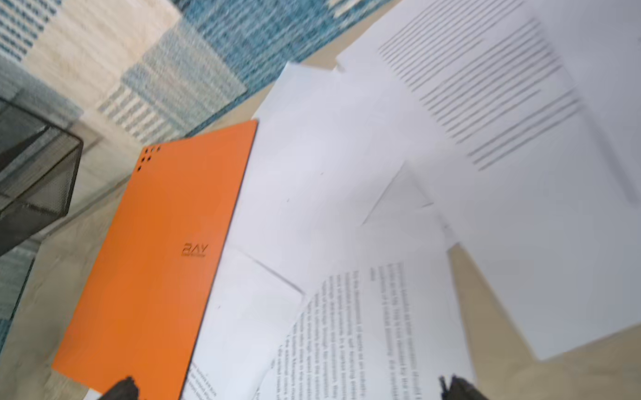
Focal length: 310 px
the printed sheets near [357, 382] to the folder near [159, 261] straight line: 26.2 cm
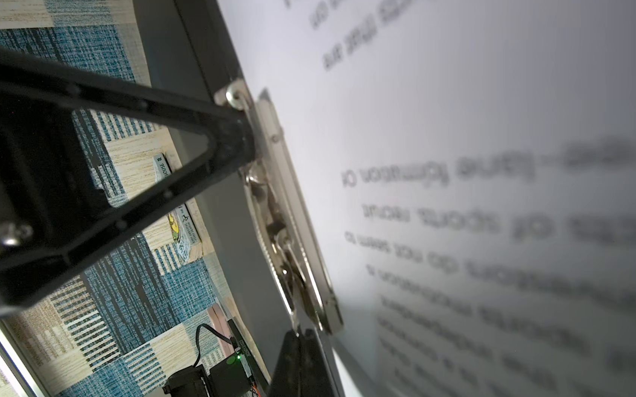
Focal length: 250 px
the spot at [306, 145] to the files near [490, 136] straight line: 3.9 cm
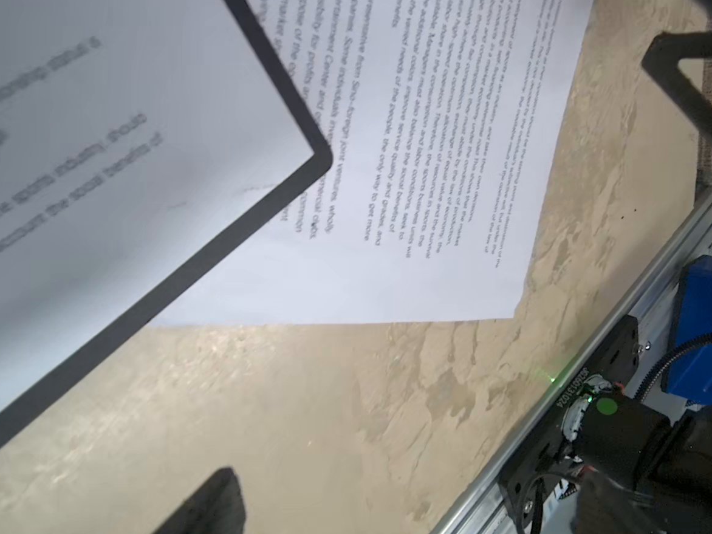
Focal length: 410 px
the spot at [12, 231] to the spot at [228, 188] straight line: 5.5 cm
